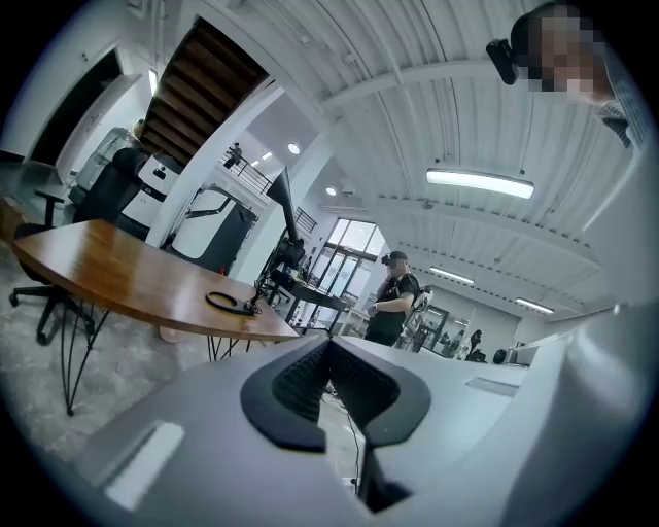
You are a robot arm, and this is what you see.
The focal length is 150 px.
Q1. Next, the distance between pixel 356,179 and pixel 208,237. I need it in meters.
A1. 2.15 m.

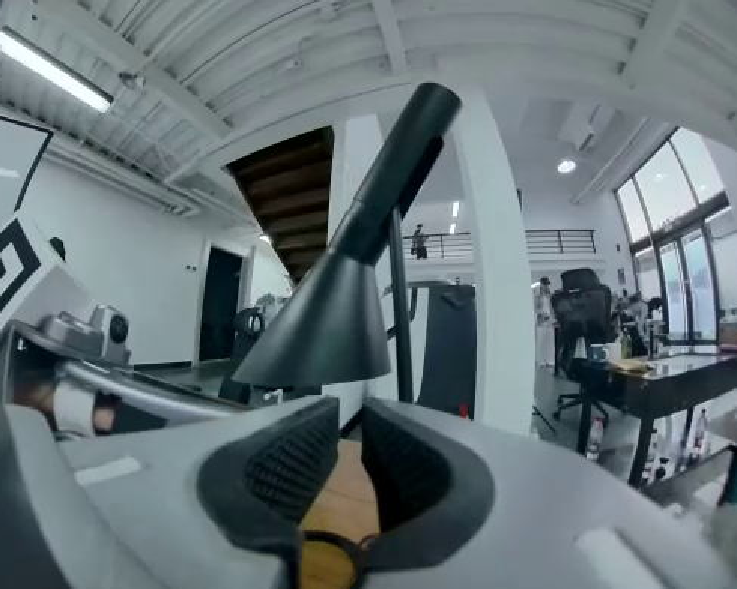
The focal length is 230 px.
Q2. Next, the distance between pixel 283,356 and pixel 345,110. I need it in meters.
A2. 1.92 m.

